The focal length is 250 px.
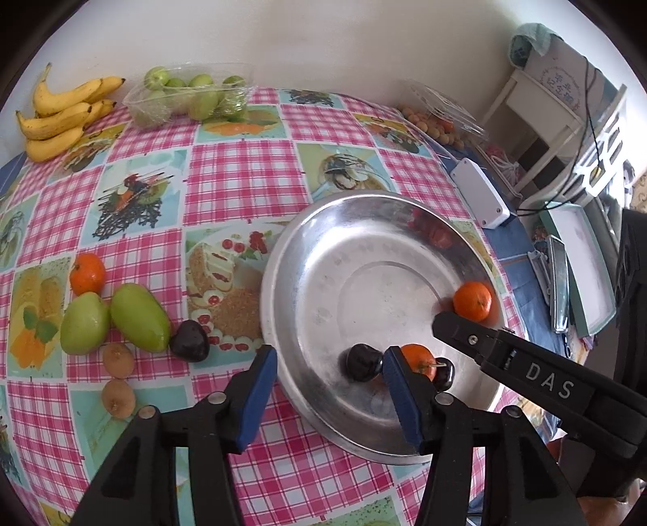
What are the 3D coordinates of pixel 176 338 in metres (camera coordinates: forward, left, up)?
(0.135, 0.097, -0.034)

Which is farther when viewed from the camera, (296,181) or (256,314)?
(296,181)

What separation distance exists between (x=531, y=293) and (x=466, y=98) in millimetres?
484

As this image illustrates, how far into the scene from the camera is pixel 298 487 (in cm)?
13.1

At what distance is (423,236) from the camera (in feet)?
0.81

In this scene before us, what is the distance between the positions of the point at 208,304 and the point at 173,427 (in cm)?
12.1

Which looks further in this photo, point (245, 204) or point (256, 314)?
point (245, 204)

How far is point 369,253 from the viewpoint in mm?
231

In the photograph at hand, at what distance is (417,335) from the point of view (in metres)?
0.21

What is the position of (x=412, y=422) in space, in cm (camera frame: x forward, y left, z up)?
(7.1, -2.8, -4.6)

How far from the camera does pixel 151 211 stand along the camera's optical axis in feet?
0.61

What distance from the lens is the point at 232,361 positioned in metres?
0.16

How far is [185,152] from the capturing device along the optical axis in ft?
0.73

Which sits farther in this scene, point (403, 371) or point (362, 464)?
point (362, 464)

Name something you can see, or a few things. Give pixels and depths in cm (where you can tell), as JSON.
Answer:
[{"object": "box", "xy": [560, 75]}, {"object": "plum", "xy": [189, 341], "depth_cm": 13.8}, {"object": "tangerine", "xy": [87, 273]}]

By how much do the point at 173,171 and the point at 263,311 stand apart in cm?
19.7

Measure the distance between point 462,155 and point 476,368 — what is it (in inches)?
17.51

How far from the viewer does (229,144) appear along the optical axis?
243 millimetres
